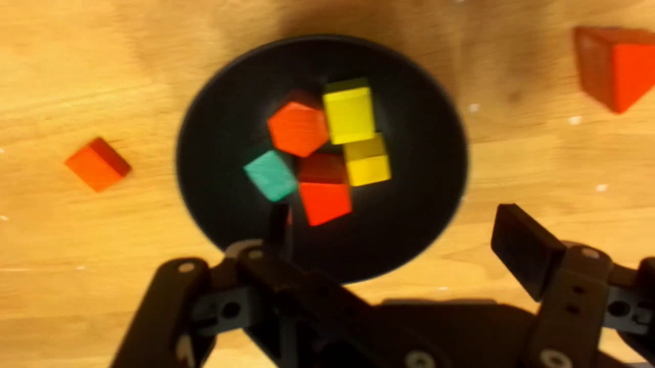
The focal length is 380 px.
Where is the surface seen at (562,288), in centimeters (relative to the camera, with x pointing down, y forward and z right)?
(2.5, 9.2, 5.7)

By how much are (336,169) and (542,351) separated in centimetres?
19.9

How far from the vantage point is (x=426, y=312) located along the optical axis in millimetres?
92

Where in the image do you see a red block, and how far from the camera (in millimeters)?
(326, 201), 255 millimeters

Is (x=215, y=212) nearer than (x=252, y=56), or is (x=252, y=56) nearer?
(x=252, y=56)

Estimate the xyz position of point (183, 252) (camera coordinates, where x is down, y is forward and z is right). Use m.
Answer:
(0.061, 0.347, -0.134)

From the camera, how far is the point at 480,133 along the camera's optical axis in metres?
0.27

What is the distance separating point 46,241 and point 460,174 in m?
0.36

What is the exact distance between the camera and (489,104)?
0.856ft

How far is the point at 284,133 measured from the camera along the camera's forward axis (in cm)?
24.4

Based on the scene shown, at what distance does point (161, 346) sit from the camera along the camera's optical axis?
0.258 feet

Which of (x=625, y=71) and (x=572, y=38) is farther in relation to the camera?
(x=572, y=38)

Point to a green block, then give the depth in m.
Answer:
(271, 175), 0.256 m

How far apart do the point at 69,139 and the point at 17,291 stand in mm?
215

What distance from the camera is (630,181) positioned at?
29.2cm

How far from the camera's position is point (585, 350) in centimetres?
7.0

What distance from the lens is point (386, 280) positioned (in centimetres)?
36.0

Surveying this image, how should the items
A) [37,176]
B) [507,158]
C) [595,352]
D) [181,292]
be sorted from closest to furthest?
[595,352], [181,292], [507,158], [37,176]

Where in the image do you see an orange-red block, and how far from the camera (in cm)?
(298, 129), 24.3 cm

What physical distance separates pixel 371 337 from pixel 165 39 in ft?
0.78
